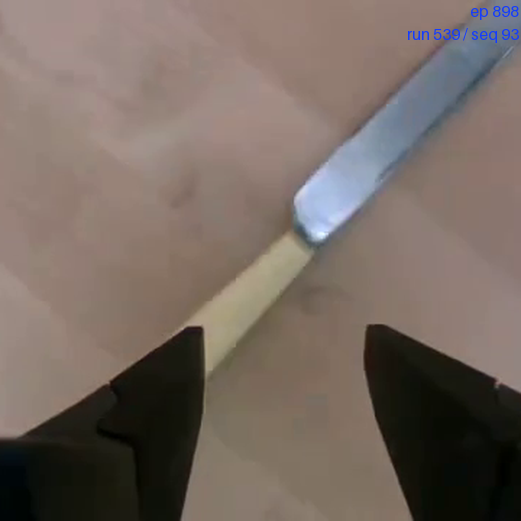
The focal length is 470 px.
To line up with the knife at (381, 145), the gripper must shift right.
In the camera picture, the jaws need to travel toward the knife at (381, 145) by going up.
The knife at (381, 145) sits 13.7cm from the camera.
